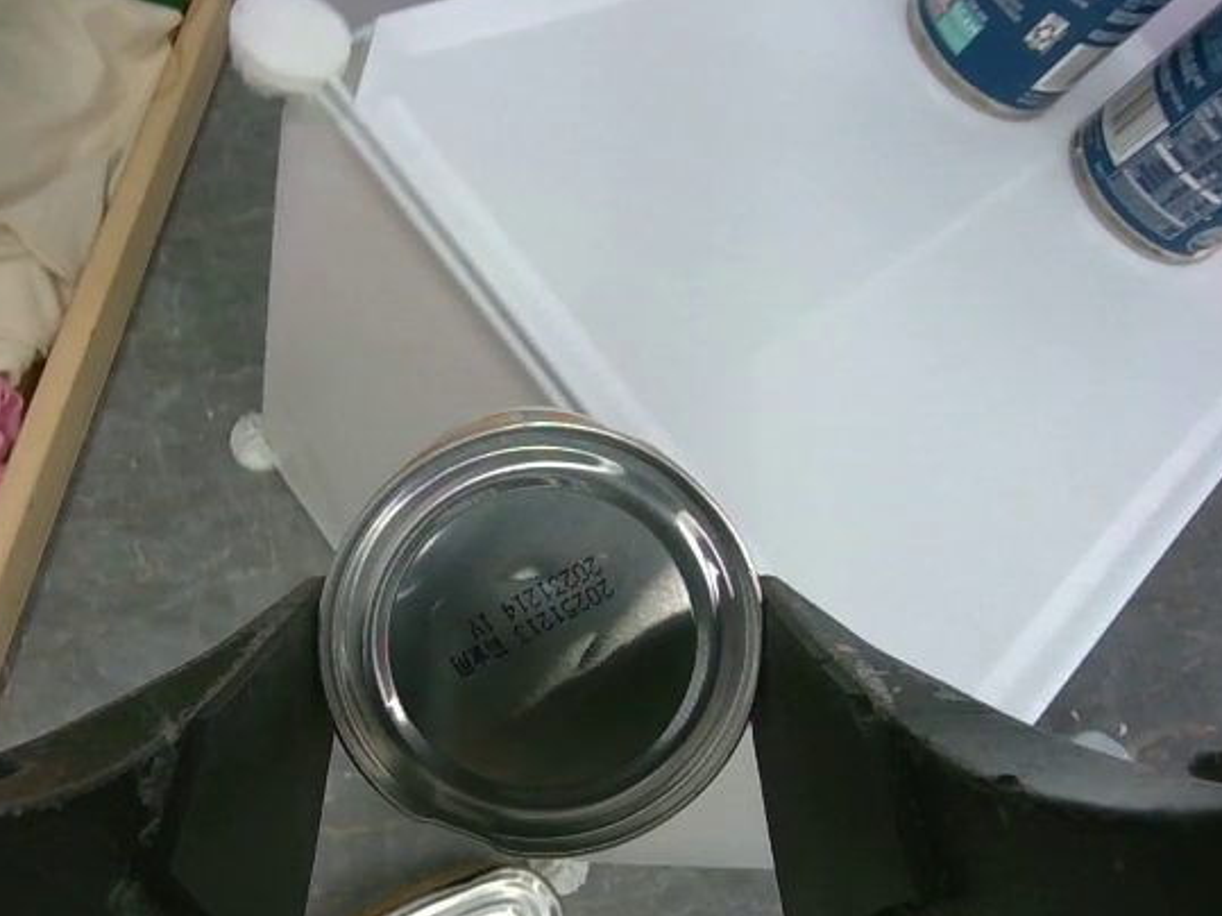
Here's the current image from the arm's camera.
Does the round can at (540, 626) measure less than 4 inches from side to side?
yes
